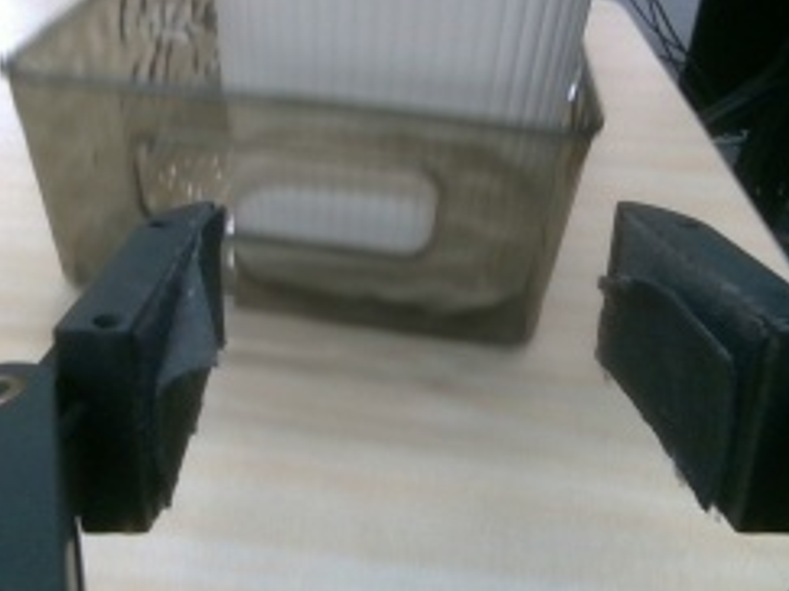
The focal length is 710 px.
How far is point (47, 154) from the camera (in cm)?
19.8
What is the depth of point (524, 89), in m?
0.17
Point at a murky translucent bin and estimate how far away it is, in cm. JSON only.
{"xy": [400, 206], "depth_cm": 19.1}
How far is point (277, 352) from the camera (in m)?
0.20
